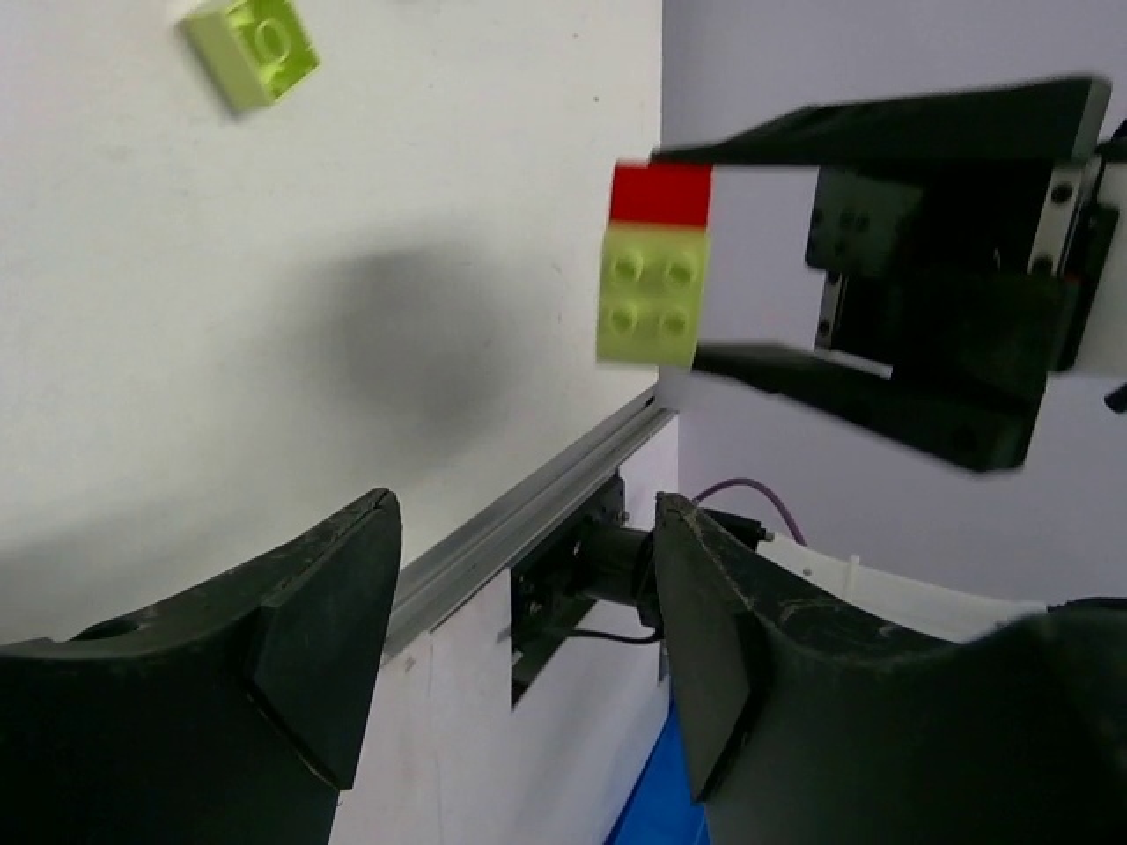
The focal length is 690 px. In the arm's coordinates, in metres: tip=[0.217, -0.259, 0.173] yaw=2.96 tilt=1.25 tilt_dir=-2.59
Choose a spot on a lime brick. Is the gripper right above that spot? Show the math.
Lime brick: pixel (655, 264)
Going straight down, the gripper lands at: (70, 441)
Gap right in the picture: about 0.078 m
Gap up in the picture: about 0.053 m
Picture right, in the arm's axes = (cos(yaw), sin(yaw)) = (cos(2.96), sin(2.96)) = (-0.984, 0.181)
Picture up, in the arm's axes = (-sin(yaw), cos(yaw)) = (-0.181, -0.984)
Move = gap right * picture right + gap up * picture up = 0.078 * (-0.984, 0.181) + 0.053 * (-0.181, -0.984) = (-0.086, -0.038) m
Goal = tip + move = (0.217, -0.259) + (-0.086, -0.038) = (0.131, -0.297) m
Distance to move = sqrt((-0.086)^2 + (-0.038)^2) = 0.094 m
Lined up (within 0.02 m)? 0.094 >= 0.02, so no
